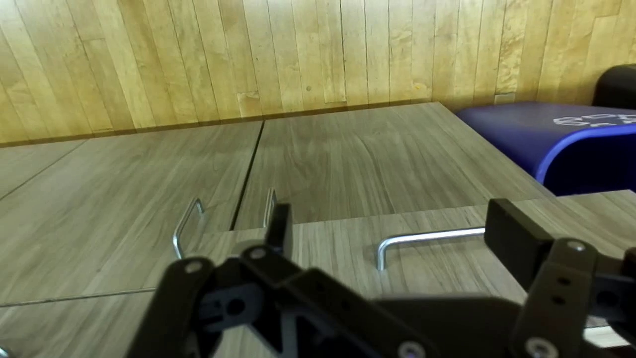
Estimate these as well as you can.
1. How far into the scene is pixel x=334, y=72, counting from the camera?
Roughly 97 cm
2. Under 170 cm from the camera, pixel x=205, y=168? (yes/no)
Yes
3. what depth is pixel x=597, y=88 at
Roughly 102 cm
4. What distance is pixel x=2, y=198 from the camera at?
Roughly 65 cm
